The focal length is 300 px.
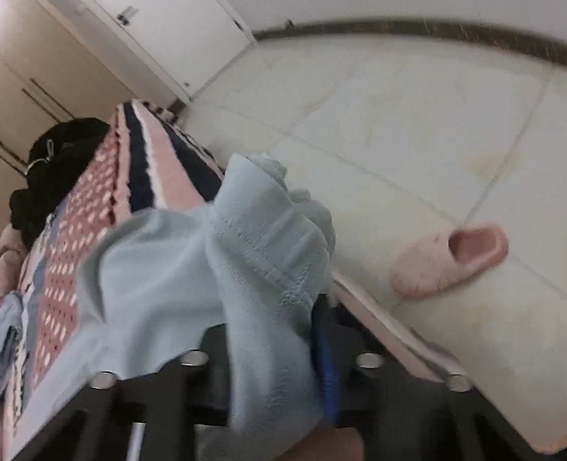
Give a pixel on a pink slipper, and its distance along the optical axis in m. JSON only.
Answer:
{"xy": [451, 260], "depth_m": 0.531}

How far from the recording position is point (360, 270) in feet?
2.310

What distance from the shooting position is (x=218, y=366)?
0.254 feet

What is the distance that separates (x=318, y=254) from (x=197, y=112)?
2255 millimetres

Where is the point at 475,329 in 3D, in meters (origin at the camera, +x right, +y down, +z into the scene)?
(0.371, 0.193, 0.477)

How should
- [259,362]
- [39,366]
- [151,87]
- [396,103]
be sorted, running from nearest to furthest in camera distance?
1. [259,362]
2. [39,366]
3. [396,103]
4. [151,87]

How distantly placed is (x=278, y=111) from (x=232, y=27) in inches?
62.08

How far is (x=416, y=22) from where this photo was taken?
1.029 m

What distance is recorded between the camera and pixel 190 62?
7.336 feet

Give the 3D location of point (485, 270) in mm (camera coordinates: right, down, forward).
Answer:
(419, 85, 522)

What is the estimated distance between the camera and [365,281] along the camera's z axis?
0.680m

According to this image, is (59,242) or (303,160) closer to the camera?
(59,242)

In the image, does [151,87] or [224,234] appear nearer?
[224,234]

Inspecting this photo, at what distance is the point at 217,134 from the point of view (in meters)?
1.628

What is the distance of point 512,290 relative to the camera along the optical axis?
46.6 cm

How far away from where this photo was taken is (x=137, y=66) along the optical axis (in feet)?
6.597

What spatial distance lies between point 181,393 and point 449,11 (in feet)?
4.644

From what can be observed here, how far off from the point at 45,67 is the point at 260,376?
215.3 centimetres
